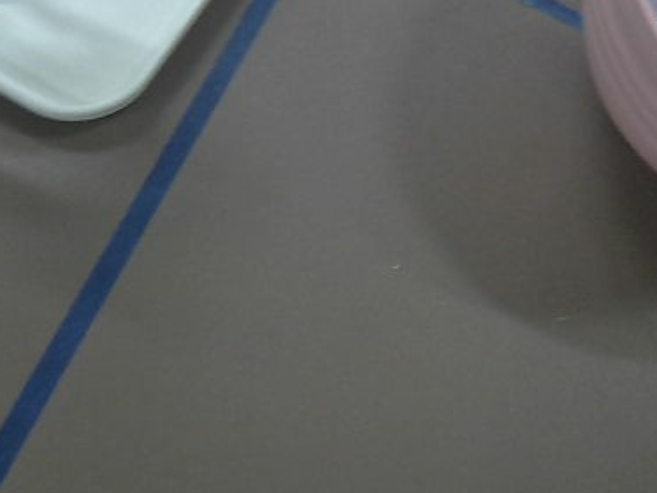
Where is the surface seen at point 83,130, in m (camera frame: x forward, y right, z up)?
(0.326, -0.098, 0.047)

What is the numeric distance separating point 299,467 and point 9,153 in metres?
0.164

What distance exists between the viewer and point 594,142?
14.42 inches

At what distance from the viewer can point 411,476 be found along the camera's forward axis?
30.6 cm

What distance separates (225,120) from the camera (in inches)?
13.32

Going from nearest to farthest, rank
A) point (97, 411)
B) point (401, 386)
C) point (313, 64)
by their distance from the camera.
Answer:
point (97, 411)
point (401, 386)
point (313, 64)

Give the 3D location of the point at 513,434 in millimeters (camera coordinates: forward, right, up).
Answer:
(318, 72, -73)

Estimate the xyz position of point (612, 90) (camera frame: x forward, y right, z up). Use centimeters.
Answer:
(31.3, 10.9, 6.0)

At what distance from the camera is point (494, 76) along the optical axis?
368 millimetres

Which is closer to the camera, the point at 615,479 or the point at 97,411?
the point at 97,411

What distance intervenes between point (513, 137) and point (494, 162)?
0.053 ft

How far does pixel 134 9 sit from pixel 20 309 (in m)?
0.135

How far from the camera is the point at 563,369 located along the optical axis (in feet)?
1.080

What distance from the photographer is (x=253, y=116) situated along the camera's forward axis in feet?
1.119

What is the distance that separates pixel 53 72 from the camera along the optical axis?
328 millimetres

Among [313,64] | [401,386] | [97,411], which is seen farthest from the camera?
[313,64]

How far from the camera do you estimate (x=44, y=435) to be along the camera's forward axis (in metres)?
0.288

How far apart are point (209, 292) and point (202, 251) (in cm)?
1.7

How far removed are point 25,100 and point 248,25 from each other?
99 millimetres

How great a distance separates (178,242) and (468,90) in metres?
0.146

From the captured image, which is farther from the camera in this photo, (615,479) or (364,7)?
(364,7)

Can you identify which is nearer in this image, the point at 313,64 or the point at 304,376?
the point at 304,376

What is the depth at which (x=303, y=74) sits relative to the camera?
0.351m
